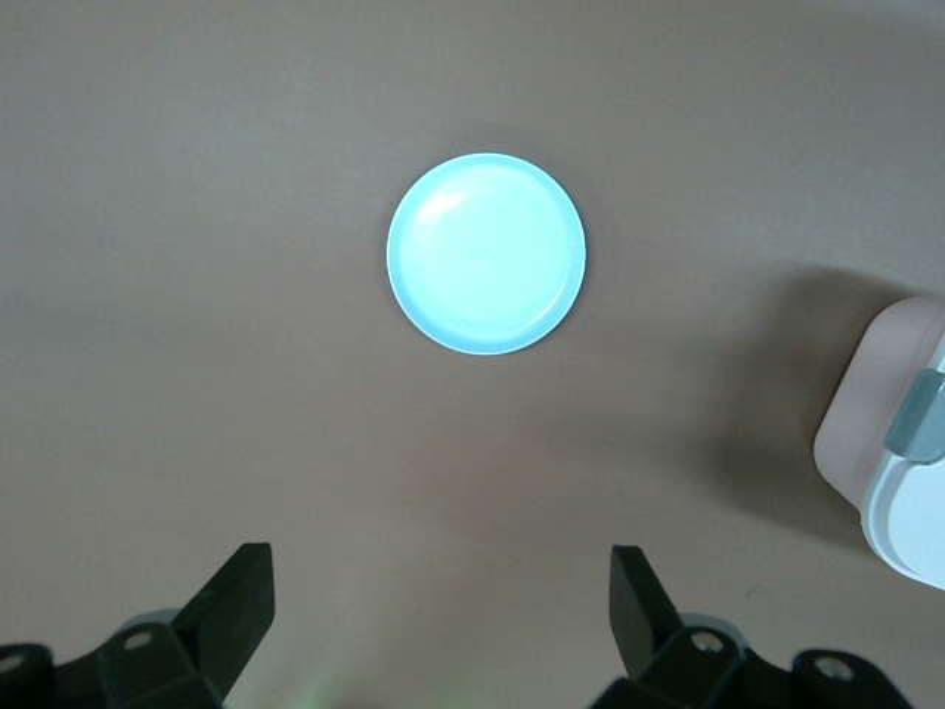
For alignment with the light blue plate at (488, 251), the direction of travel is right.
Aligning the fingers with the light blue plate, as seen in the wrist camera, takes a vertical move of 13.2 centimetres up.
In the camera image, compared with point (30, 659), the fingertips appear higher.
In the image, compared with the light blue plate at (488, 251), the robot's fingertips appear lower.
